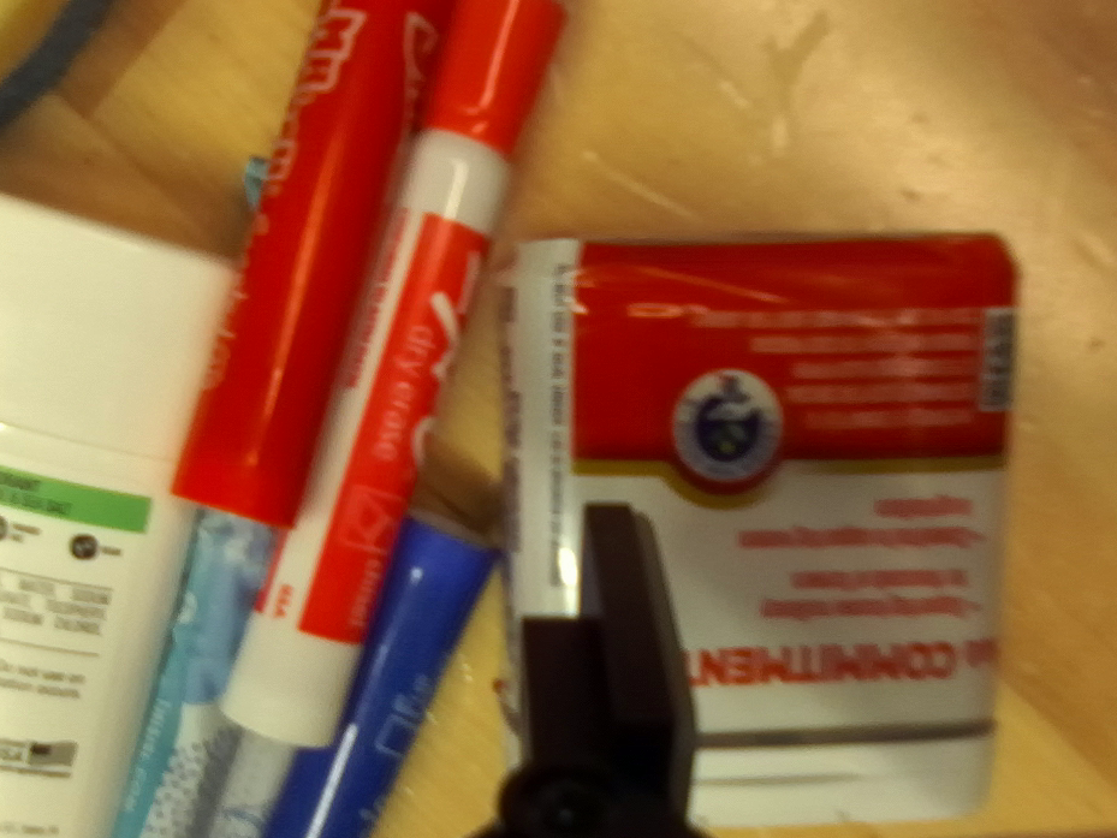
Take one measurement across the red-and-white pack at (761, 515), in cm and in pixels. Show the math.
True size: about 8.0 cm
Endpoints: (761, 242), (761, 824)
Size in the image = 824 - 242 = 582 px
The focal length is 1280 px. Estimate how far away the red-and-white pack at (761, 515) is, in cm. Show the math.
Distance from the camera = focal length * true size / size in the image = 1280 * 8.0 / 582 = 17.6 cm
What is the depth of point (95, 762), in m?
0.193
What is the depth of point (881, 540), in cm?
17.4
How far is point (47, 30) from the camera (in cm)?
17.4
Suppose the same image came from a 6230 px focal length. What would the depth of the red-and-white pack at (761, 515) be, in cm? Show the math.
Distance from the camera = focal length * true size / size in the image = 6230 * 8.0 / 582 = 85.6 cm
